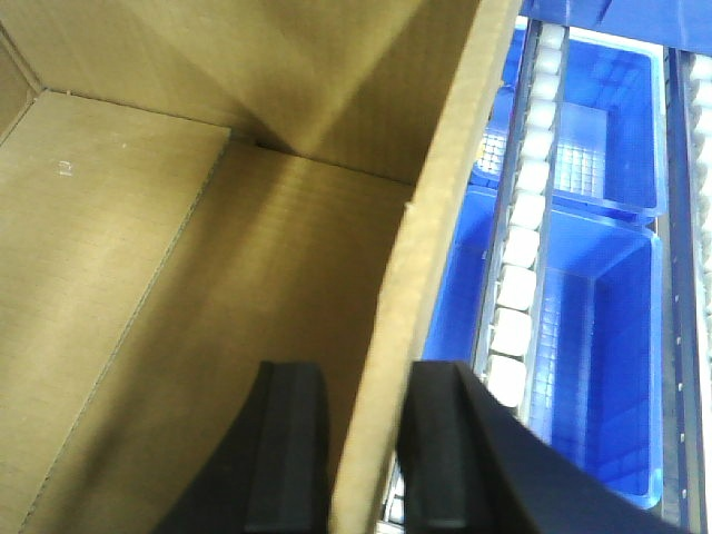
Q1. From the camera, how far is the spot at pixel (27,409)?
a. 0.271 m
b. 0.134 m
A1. a

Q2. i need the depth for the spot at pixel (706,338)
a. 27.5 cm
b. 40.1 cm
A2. b

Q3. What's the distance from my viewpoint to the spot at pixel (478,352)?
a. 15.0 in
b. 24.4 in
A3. a

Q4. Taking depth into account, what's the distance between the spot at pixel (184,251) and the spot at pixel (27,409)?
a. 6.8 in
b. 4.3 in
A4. b

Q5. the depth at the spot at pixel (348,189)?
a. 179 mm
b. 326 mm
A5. b

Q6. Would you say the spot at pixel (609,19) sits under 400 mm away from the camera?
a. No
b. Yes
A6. a

